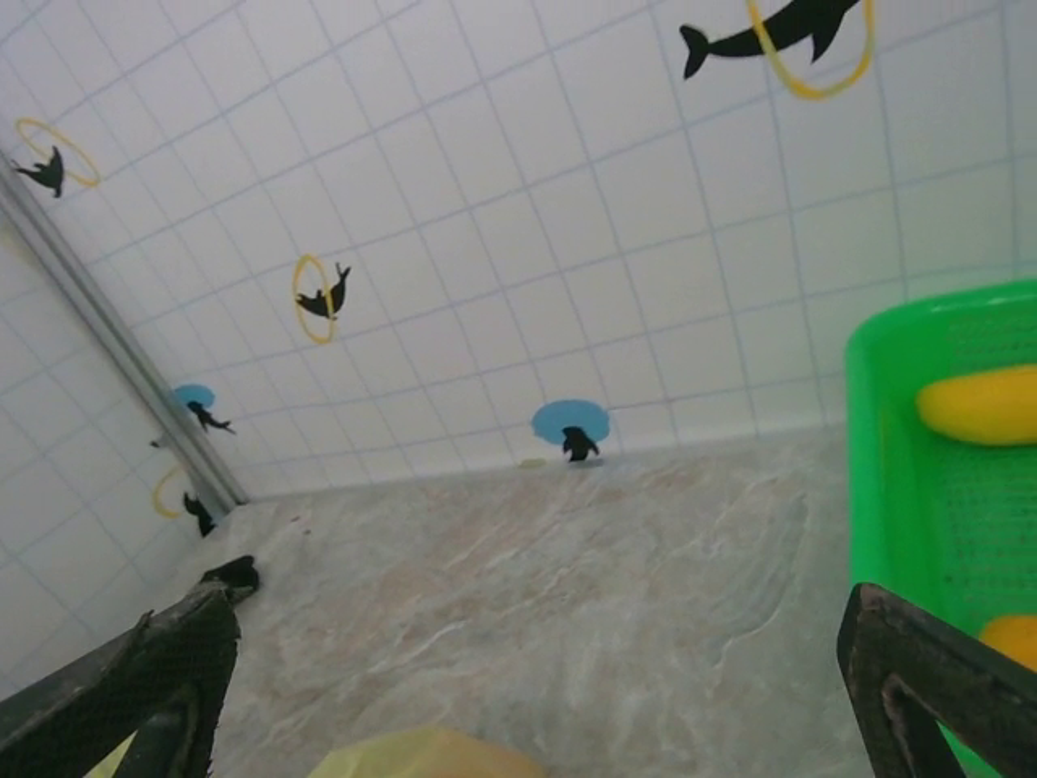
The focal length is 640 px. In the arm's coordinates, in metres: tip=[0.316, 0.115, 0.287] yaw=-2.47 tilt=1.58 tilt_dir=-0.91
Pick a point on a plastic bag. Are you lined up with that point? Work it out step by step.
Plastic bag: pixel (430, 752)
Where the gripper would land, going straight down: below the image
Gap right in the image ≈ -0.114 m
Gap up in the image ≈ 0.109 m
Image right, in the arm's axes = (cos(yaw), sin(yaw)) = (cos(-2.47), sin(-2.47)) = (-0.783, -0.622)
Image up, in the arm's axes = (-sin(yaw), cos(yaw)) = (0.622, -0.783)
Move = gap right × image right + gap up × image up = -0.114 × (-0.783, -0.622) + 0.109 × (0.622, -0.783) = (0.157, -0.014) m
Goal = tip + move = (0.316, 0.115) + (0.157, -0.014) = (0.473, 0.101) m
Length of the move = √(0.157² + (-0.014)²) = 0.158 m
Lined up (within 0.02 m)? 0.158 ≥ 0.02, so no
